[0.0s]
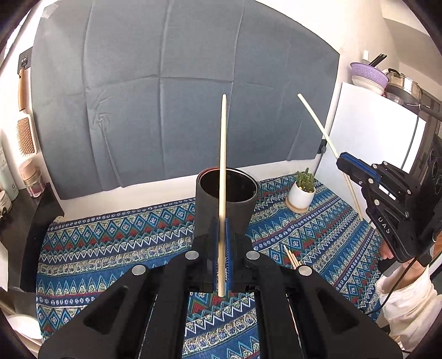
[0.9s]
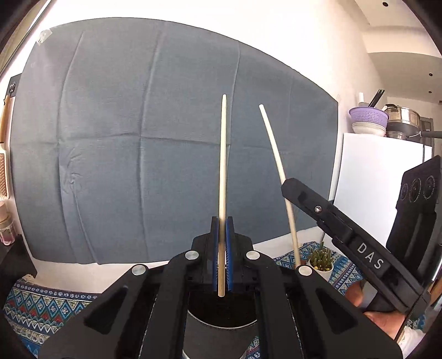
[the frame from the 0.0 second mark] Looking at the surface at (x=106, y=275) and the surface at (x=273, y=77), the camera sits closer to the surface at (x=106, y=275).
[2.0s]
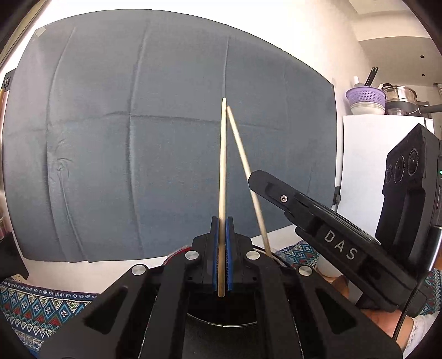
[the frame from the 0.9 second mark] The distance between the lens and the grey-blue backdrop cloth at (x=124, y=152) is 30 centimeters.
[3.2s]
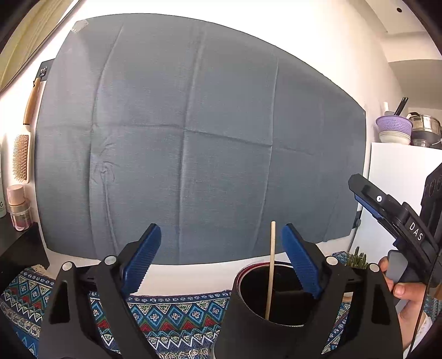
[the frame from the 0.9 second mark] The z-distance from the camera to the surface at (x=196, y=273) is 7 centimeters.
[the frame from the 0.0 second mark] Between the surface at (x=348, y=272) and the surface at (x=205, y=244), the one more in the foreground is the surface at (x=205, y=244).
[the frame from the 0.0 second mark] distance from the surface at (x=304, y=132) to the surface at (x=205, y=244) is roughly 76 centimeters
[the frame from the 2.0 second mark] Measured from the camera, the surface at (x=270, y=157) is 44 centimeters away.
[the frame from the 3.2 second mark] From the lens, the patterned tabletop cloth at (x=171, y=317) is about 21 centimeters away.
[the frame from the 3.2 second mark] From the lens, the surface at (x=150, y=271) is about 34 centimeters away.
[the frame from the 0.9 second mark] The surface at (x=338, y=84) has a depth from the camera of 61 centimeters.
